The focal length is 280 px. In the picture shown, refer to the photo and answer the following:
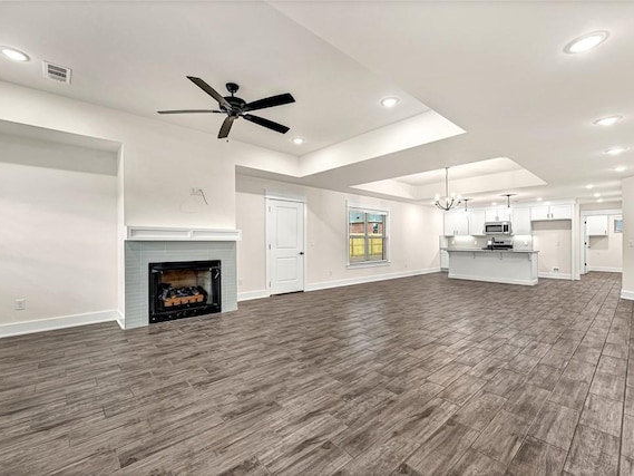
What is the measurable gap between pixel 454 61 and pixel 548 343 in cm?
326

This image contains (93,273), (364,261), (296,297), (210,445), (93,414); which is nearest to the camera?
(210,445)

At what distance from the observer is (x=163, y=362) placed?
2.84m

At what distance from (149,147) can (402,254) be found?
794 cm

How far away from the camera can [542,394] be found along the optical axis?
2231 millimetres

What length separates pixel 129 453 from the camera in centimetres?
162

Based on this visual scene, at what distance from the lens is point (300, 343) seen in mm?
3332

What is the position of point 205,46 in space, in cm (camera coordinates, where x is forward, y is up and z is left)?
(258, 175, 102)

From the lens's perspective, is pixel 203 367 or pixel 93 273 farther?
pixel 93 273

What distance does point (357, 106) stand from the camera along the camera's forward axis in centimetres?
374

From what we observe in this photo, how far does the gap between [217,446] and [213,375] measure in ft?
3.15

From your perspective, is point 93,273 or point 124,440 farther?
point 93,273

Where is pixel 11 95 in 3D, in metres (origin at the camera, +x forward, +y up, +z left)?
(3.22, 1.63, 3.50)

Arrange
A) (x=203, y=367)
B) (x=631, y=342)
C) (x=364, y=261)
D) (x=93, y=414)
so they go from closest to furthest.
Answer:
1. (x=93, y=414)
2. (x=203, y=367)
3. (x=631, y=342)
4. (x=364, y=261)

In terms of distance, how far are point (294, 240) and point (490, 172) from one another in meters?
5.19

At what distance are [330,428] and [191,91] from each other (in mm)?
3703

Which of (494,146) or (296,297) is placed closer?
(494,146)

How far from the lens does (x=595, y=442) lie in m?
1.71

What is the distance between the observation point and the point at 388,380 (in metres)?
2.44

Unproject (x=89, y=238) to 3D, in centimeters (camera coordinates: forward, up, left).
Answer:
(421, 0, 340)

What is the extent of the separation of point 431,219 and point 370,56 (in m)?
9.74

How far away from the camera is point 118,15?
2224 mm

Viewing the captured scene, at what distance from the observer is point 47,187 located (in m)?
3.91
